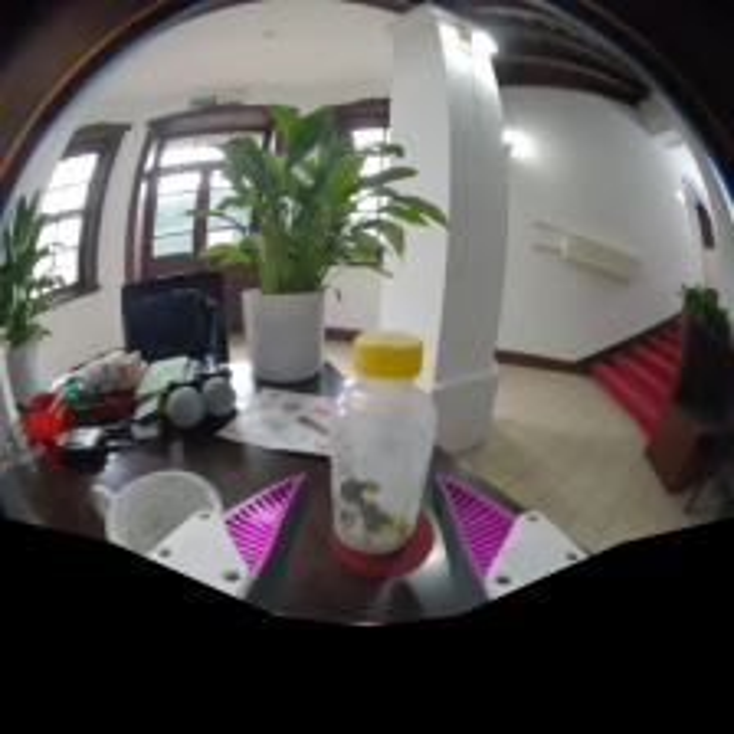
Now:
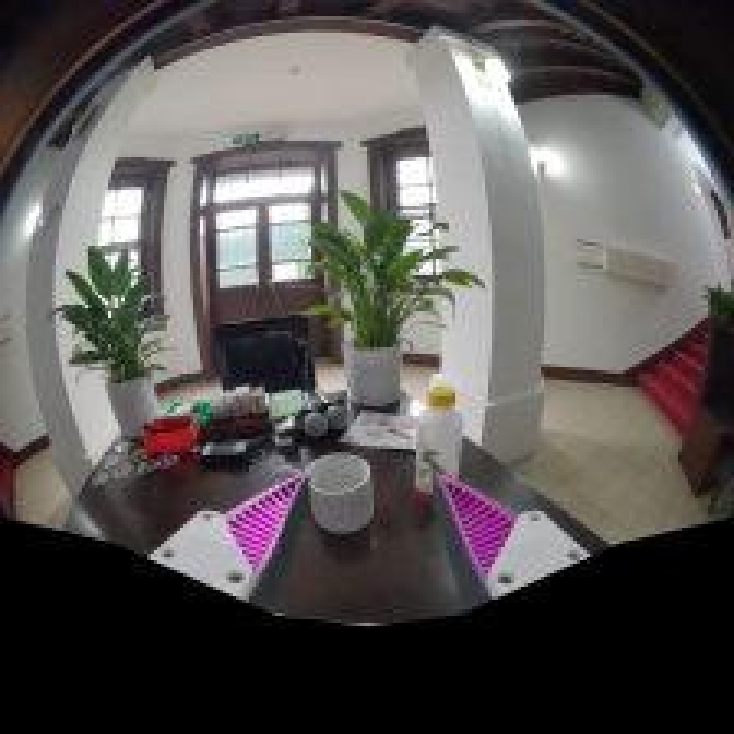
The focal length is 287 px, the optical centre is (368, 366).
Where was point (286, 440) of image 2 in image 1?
[149, 430]
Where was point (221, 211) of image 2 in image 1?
[165, 175]
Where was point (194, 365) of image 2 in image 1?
[118, 340]
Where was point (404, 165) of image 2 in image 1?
[359, 135]
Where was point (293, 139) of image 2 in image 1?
[249, 103]
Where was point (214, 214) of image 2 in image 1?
[158, 178]
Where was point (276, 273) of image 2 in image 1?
[211, 240]
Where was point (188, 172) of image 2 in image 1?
[141, 135]
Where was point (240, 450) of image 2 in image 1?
[91, 443]
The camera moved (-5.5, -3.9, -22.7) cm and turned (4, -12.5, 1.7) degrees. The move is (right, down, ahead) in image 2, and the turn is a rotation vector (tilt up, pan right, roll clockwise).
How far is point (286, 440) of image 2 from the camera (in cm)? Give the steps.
Same point in image 1: (149, 430)
Lens distortion: too large to triangulate
Depth by eye ≈ 57.6 cm
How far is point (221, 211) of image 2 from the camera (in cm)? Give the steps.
Same point in image 1: (165, 175)
Lens distortion: too large to triangulate
Depth by eye ≈ 303.2 cm
